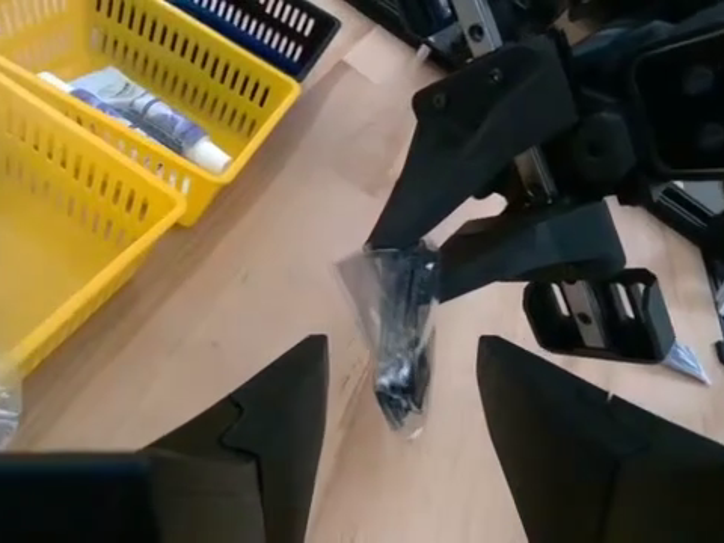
How far do the arm's fingertips sit from the yellow bin located at (67, 38)?
a. 3.9 inches
b. 8.5 inches
c. 12.5 inches
d. 5.8 inches
Answer: c.
